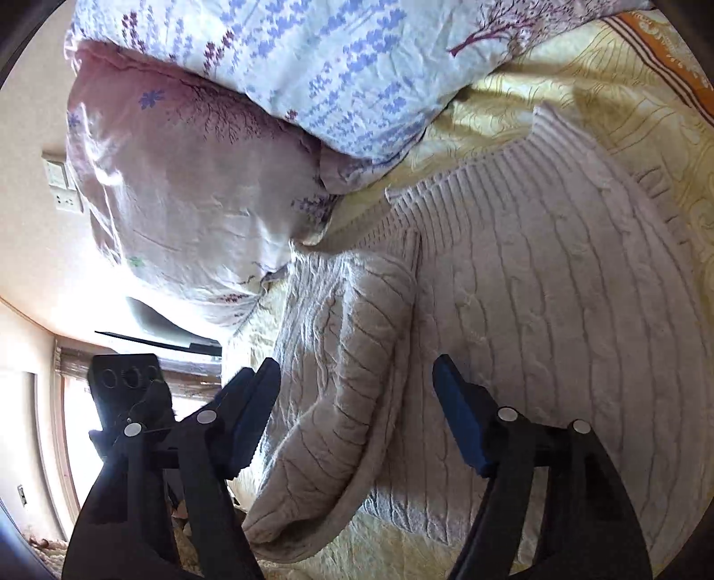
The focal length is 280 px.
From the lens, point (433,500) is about 10.0 centimetres away.
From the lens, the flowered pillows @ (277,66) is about 13.1 centimetres away.
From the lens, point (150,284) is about 30.1 centimetres away.
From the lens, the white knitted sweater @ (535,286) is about 9.7 centimetres away.
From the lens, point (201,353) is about 92.6 centimetres away.
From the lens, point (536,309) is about 9.5 centimetres away.
